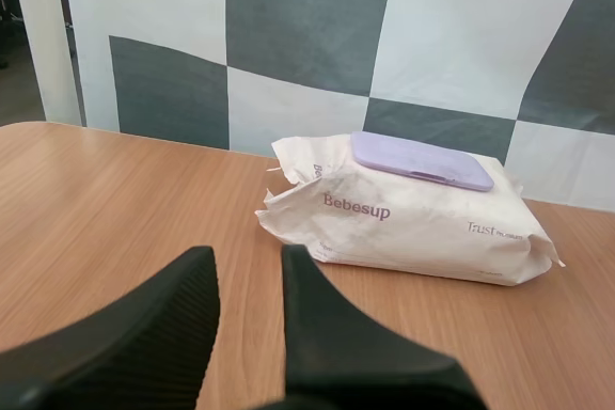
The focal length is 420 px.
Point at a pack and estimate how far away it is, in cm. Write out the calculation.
Position in the image: (411, 218)
Opposite edges: (289, 190), (538, 222)
Span in the image = √((538 − 289)² + (222 − 190)²) = 251 px
Real span ≈ 18.1 cm
Depth = focal length × real span ÷ span in the image = 420 × 18.1 ÷ 251 = 30.3 cm
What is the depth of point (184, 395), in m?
0.10
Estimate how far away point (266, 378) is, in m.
0.24
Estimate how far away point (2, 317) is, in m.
0.25
